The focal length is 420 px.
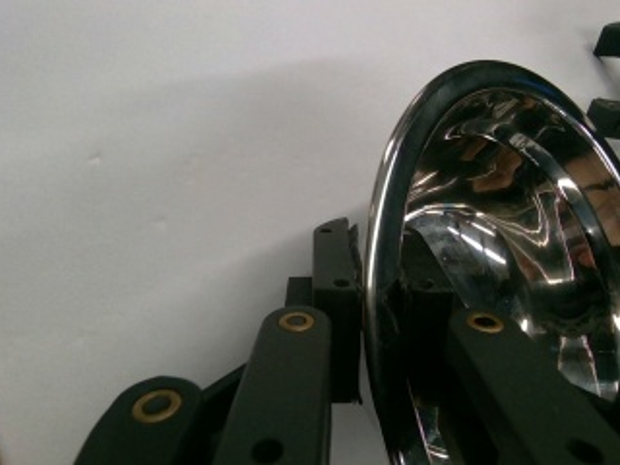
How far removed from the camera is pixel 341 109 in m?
0.172

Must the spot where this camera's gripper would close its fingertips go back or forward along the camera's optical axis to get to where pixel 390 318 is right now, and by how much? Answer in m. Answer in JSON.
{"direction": "back", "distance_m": 0.035}

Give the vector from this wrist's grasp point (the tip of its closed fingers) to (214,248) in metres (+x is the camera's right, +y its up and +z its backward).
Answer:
(-0.044, 0.002, -0.019)

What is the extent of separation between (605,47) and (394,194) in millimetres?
333

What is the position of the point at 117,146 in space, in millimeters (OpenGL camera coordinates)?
(-56, 25, -125)

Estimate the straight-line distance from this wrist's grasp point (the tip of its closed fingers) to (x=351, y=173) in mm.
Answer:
62

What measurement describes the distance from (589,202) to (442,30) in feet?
0.391

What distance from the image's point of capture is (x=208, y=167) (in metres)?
0.137

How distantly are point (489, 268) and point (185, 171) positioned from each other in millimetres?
119

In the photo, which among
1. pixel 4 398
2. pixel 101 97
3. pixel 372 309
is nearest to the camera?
pixel 372 309

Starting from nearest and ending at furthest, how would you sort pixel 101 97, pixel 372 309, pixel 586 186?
pixel 372 309
pixel 101 97
pixel 586 186

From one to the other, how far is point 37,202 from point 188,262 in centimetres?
4.2

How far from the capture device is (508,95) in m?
0.130

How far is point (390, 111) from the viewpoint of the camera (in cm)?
18.6

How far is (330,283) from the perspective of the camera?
8.1 cm

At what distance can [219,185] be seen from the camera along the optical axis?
0.138 m

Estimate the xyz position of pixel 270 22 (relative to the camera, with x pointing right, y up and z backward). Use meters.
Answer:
(-0.015, 0.082, -0.165)

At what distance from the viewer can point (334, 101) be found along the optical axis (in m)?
0.171

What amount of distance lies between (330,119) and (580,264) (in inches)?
4.61

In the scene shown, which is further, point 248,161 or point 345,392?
point 248,161

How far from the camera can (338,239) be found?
0.103 meters

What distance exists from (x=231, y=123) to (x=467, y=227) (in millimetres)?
99

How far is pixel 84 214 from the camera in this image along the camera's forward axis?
0.383 feet

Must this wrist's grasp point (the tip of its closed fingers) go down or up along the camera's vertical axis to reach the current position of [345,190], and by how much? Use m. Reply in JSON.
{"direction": "up", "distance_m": 0.024}

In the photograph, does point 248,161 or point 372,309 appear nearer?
point 372,309

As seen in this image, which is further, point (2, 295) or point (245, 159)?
point (245, 159)

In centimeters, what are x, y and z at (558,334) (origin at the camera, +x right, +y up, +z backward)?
(9.8, -4.0, -16.1)
